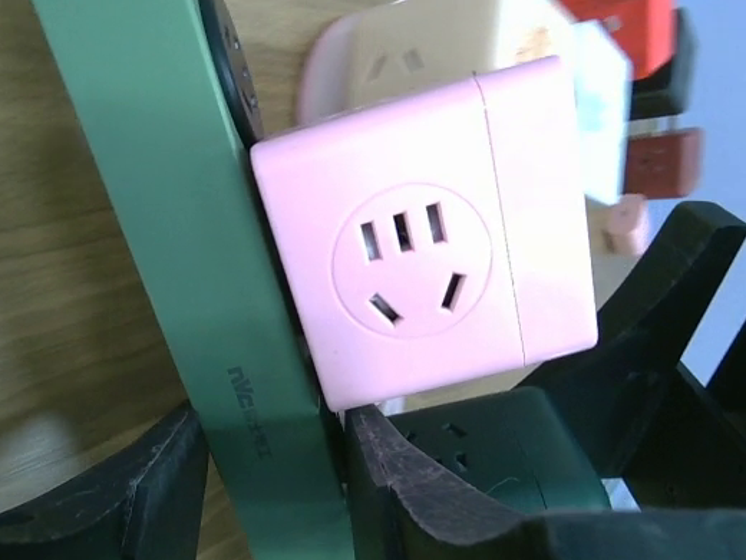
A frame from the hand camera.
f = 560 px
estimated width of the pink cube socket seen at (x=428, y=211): 5.9cm
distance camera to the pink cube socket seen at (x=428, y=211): 11.0cm
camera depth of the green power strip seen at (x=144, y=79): 10.2cm
